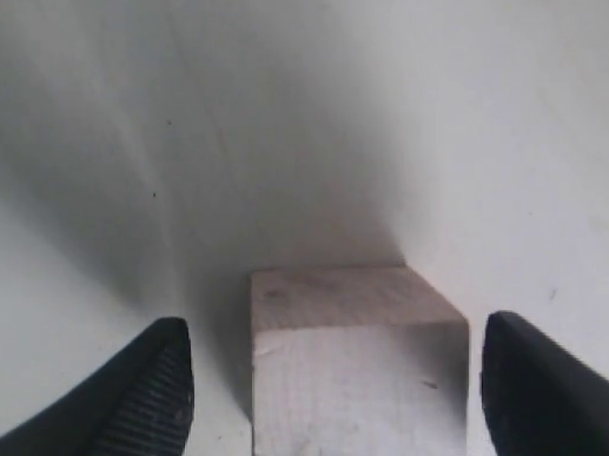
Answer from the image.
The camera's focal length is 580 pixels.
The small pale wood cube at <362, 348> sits 0.8 inches from the gripper's fingertips.
